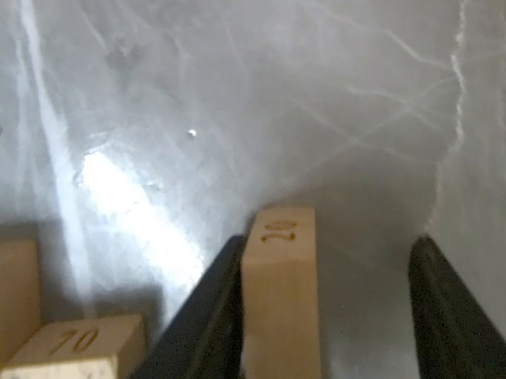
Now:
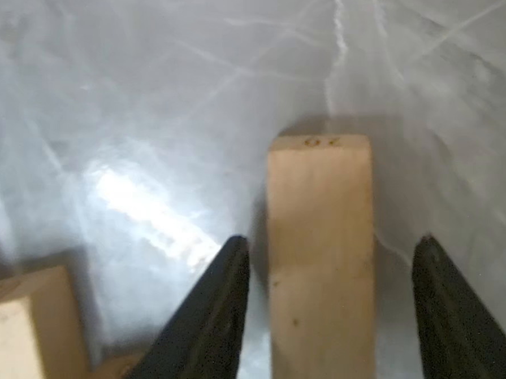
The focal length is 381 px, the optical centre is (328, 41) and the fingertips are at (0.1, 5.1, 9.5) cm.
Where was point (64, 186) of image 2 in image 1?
[152, 231]
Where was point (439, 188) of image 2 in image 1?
out of view
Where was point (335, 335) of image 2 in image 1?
out of view
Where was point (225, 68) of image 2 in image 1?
[339, 135]
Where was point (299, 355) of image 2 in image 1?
out of view
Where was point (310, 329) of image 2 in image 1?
out of view
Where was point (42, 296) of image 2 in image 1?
[126, 354]
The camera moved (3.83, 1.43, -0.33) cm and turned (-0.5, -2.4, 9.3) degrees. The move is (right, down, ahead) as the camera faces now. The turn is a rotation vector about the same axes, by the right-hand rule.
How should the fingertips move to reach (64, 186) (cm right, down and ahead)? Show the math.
In image 1: (152, 231)
Lens distortion: small
Without the rotation = (152, 231) rotated by (0.5, 2.4, -9.3) degrees = (203, 248)
Disparity in x = 203 - 64 = 139 px
Pixels from centre = 203 - 328 = -125 px
Depth = (focal length * move right - pixels from centre * move ahead) / disparity = (381 * 3.83 - (-125) * (-0.33)) / 139 = (1459.23 - 41.25) / 139 = 1417.98 / 139 = 10.2 cm
Right of the camera: about -7.1 cm
Down from the camera: about 3.6 cm
Offset = (right, down, depth) - fingertips = (-7.1, 3.6, 10.2) - (0.1, 5.1, 9.5) = (-7.2, -1.5, 0.7) cm
Between the fingers? no
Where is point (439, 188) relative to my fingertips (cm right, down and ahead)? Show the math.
In image 1: out of view, so can't triangulate
Depth by eye: about 10.2 cm
Right of the camera: about 3.0 cm
Down from the camera: about 3.7 cm
Offset = (right, down, depth) - fingertips = (3.0, 3.7, 10.2) - (0.1, 5.1, 9.5) = (2.9, -1.4, 0.7) cm
Between the fingers? maybe
